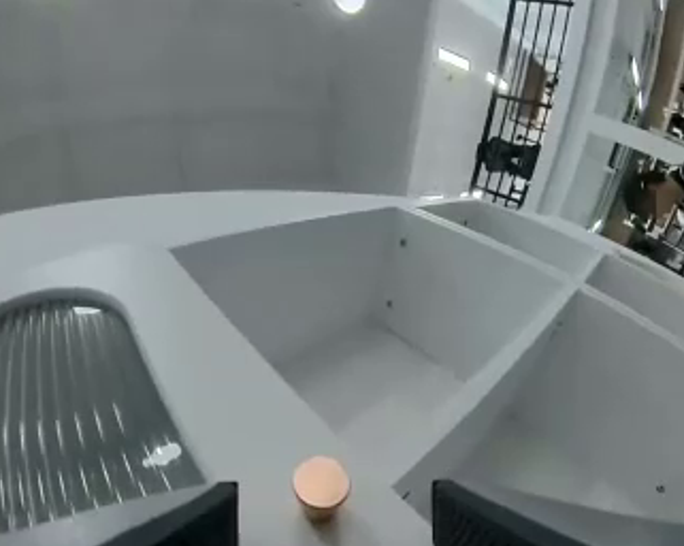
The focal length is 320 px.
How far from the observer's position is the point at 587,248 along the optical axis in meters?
0.57

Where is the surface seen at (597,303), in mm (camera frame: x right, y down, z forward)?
(330, 29, 351)

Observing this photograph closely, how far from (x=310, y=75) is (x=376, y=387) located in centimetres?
508.4

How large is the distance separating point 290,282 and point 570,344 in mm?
414

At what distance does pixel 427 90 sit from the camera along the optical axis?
498.5 cm

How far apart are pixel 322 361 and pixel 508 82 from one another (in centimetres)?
507.0

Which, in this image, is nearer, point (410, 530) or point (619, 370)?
point (410, 530)

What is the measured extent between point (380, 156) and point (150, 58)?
367.0cm

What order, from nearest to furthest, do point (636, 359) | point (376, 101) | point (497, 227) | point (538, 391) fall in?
point (636, 359), point (538, 391), point (497, 227), point (376, 101)

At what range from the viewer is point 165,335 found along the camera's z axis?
18.7 cm

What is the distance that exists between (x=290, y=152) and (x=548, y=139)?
3532 millimetres

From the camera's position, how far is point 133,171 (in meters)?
3.71

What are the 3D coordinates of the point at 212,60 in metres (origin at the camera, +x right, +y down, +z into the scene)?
(-1.629, -2.764, 3.723)

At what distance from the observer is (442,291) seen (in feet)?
1.76

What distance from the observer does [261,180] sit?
4792mm

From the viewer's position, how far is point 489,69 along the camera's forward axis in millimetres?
5316

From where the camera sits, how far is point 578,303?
0.37 metres

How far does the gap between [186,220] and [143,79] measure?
357.4cm

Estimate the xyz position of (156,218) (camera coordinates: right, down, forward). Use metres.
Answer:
(-0.717, -0.229, 1.172)

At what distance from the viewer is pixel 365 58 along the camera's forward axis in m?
4.68

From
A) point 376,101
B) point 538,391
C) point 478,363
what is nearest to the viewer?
point 538,391

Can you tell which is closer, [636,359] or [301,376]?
[636,359]

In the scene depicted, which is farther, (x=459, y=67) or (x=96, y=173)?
(x=459, y=67)
